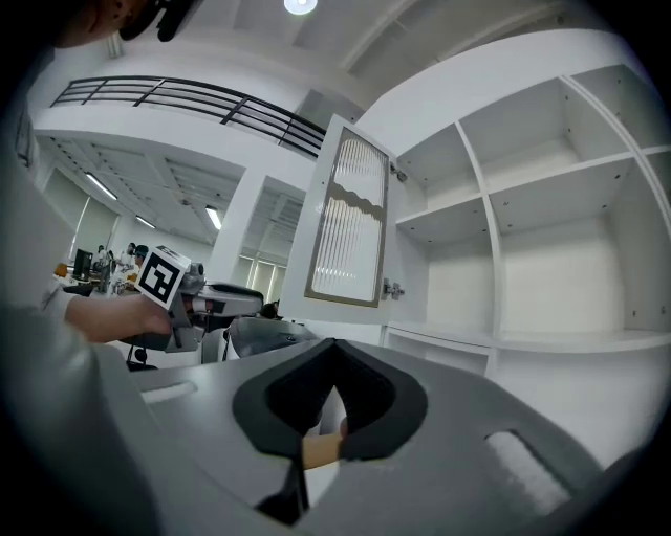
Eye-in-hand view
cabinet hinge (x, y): 394,289
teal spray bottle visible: NO.
